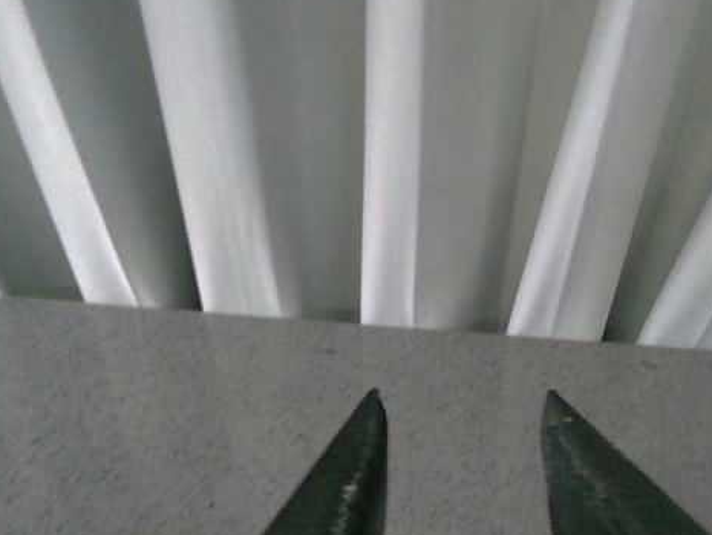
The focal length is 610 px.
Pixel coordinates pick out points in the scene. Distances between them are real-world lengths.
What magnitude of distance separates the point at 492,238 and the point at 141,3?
0.326 metres

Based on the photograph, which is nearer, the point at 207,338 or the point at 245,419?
the point at 245,419

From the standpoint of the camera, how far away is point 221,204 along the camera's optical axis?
52.0cm

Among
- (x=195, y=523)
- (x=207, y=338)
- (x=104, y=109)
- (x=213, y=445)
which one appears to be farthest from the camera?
(x=207, y=338)

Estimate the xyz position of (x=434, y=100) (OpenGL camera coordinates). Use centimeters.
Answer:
(5.7, 12.0, -44.1)

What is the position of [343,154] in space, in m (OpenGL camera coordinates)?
(-0.009, 0.094, -0.515)

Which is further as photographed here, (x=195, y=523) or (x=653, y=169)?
(x=653, y=169)

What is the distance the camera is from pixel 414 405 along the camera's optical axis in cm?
48.6

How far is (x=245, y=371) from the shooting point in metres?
0.528

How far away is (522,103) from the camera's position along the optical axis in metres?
0.467

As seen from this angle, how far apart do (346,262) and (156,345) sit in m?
0.187

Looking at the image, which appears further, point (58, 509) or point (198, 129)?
point (198, 129)

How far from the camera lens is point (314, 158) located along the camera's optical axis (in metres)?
0.522

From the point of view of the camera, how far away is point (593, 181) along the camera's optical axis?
0.448 meters

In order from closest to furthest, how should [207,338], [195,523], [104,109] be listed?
[195,523] → [104,109] → [207,338]

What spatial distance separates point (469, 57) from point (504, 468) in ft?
0.965

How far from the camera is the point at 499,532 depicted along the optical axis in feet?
1.259

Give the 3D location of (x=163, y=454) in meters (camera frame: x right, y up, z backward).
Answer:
(-0.140, -0.136, -0.451)

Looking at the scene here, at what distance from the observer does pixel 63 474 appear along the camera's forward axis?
440mm

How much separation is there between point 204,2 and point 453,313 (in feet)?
1.084

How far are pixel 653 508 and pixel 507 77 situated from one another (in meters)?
0.428

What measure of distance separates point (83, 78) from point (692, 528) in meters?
0.505

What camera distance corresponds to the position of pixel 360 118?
1.615ft
